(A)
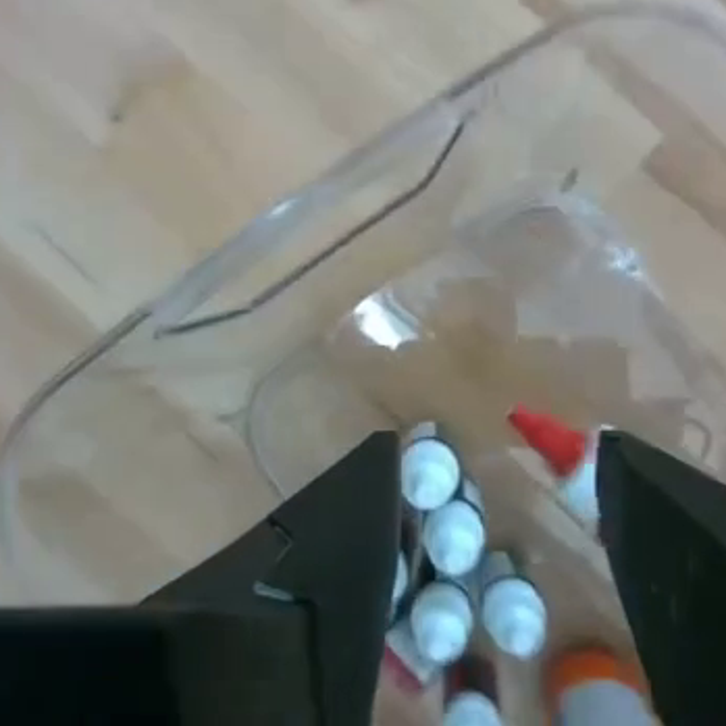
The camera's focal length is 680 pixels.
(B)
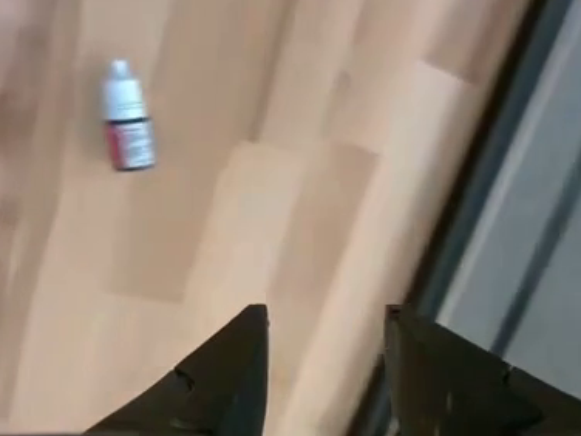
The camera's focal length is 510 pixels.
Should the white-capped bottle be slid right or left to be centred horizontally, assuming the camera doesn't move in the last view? Right.
